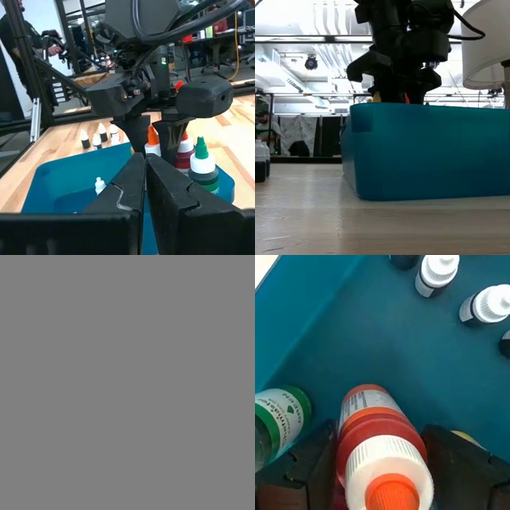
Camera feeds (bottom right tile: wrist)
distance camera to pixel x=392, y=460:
2.8 inches
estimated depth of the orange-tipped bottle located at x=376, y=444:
3.0 inches
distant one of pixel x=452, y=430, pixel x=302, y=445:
pixel x=452, y=430
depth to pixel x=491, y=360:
6.8 inches
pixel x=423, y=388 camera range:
6.9 inches
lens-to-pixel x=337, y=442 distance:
3.7 inches
